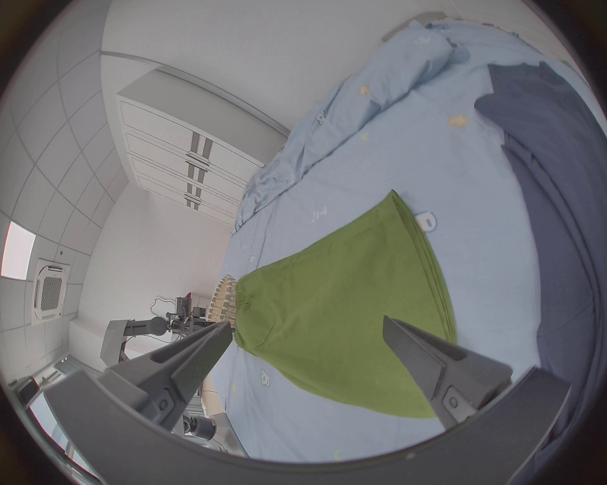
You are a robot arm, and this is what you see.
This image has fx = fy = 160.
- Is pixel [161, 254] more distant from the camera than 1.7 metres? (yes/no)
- yes
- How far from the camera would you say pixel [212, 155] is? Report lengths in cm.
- 121.0 centimetres
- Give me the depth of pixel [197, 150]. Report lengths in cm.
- 115.3 centimetres
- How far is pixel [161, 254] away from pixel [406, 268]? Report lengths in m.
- 3.662 metres
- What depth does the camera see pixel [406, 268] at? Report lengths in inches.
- 6.9 inches
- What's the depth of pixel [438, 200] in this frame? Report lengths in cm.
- 17.0 centimetres
